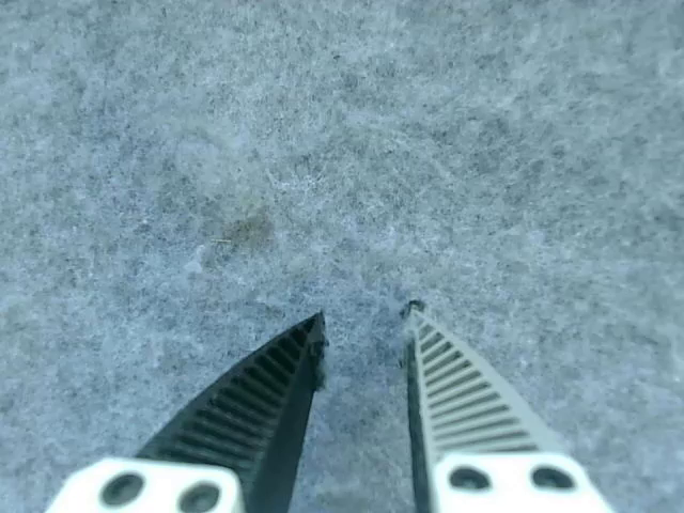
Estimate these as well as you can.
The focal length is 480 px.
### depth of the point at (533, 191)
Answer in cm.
It's roughly 12.6 centimeters from the lens.

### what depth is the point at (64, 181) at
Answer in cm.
The depth is 15.4 centimeters.

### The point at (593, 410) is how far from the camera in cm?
Roughly 11.9 centimeters from the viewpoint.

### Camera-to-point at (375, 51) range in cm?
That's 13.7 centimeters.

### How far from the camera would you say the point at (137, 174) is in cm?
The point at (137, 174) sits about 14.9 centimeters away.

